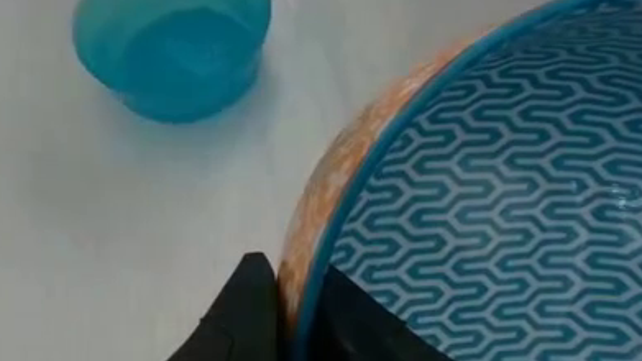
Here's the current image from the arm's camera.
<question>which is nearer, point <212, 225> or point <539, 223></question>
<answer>point <539, 223></answer>
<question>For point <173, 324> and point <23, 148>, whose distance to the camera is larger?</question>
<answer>point <23, 148></answer>
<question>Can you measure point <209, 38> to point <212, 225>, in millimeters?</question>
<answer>120 millimetres</answer>
